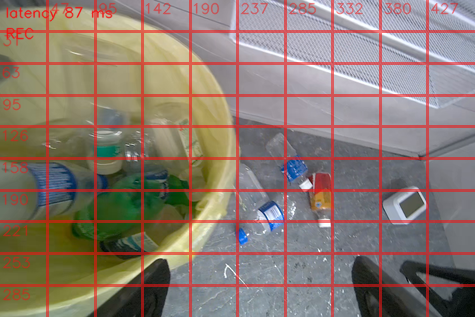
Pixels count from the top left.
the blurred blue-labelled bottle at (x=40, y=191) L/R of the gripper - Left.
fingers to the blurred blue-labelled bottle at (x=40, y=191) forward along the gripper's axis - 9.1 cm.
